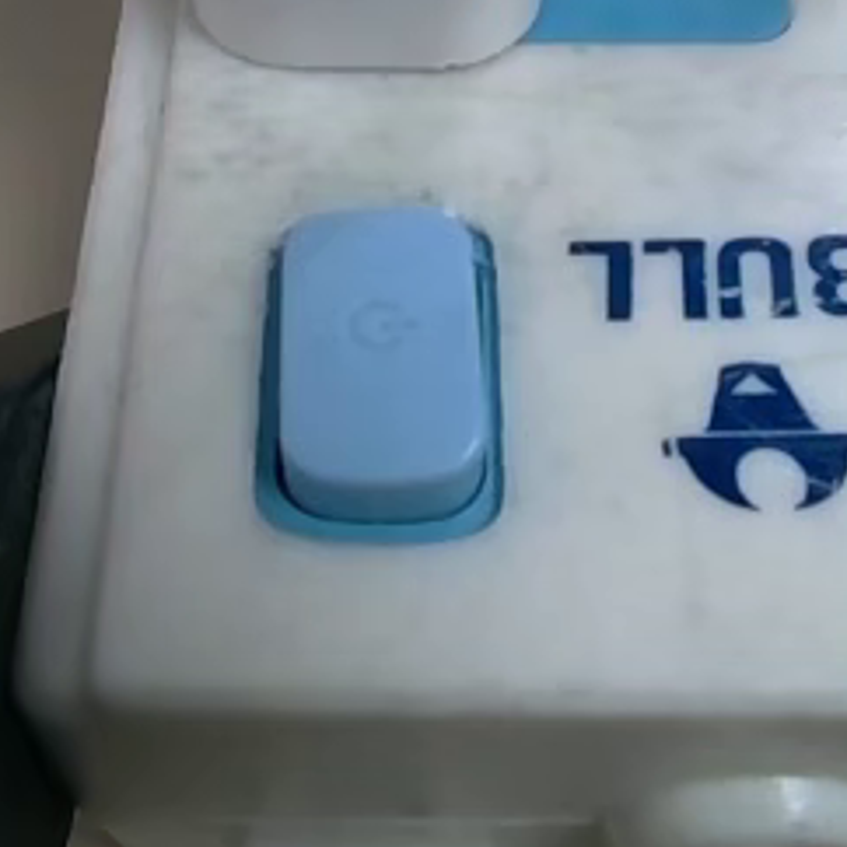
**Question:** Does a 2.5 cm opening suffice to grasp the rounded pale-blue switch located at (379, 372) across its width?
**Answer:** Yes

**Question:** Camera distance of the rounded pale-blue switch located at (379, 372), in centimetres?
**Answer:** About 7.2 cm

